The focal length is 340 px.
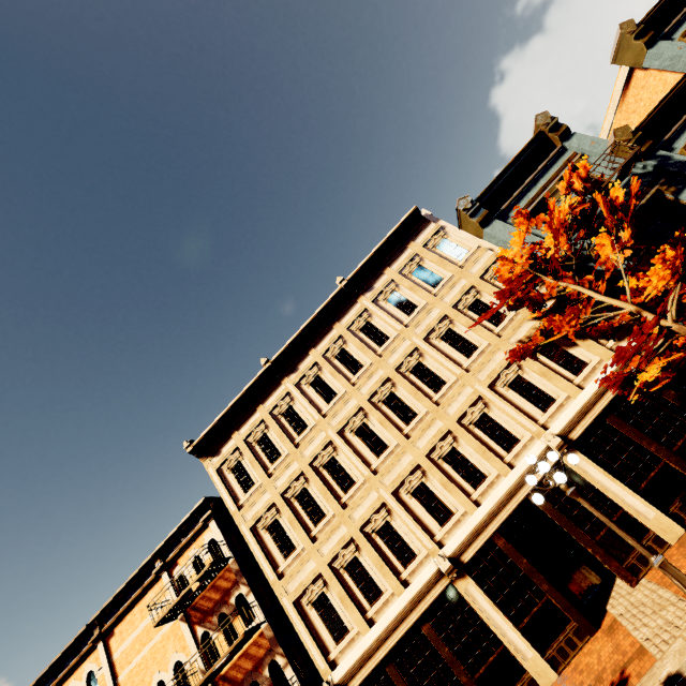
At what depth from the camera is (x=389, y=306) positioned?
589 inches

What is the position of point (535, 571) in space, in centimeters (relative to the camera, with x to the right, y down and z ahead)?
(546, 649, 973)

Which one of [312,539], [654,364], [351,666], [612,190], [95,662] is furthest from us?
[95,662]

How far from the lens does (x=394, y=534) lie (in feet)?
37.9

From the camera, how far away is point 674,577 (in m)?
6.72

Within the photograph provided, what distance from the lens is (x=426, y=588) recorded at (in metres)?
10.4

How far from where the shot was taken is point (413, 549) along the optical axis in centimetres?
1116

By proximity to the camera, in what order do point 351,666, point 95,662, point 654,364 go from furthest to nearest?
point 95,662, point 351,666, point 654,364

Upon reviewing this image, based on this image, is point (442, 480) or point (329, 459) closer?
point (442, 480)

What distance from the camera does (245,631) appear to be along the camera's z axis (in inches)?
462

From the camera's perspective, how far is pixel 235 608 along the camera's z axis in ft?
44.0

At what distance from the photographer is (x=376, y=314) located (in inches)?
584

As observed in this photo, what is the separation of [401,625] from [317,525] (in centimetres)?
391

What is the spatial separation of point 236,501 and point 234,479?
856 mm

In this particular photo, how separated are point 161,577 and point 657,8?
106 feet

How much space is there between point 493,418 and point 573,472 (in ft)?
8.63

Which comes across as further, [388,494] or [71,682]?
[71,682]

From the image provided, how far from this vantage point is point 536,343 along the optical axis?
10297 mm

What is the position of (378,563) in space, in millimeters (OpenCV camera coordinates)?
(1174, 7205, 11219)

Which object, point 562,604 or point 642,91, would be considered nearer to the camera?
point 562,604

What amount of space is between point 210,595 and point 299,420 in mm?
7893

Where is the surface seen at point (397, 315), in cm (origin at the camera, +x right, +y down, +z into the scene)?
(232, -117, 1467)

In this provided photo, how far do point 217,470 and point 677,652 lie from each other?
14548 mm
